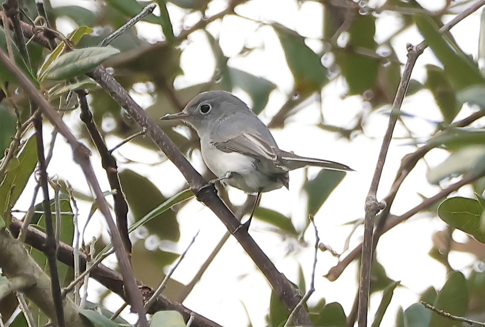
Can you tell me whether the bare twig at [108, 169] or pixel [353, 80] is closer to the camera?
bare twig at [108, 169]
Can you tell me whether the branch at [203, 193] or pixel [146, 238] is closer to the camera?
branch at [203, 193]
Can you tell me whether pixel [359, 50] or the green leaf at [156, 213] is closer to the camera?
green leaf at [156, 213]
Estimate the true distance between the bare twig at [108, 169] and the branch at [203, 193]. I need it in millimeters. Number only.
53
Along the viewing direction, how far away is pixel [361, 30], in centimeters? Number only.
59.6
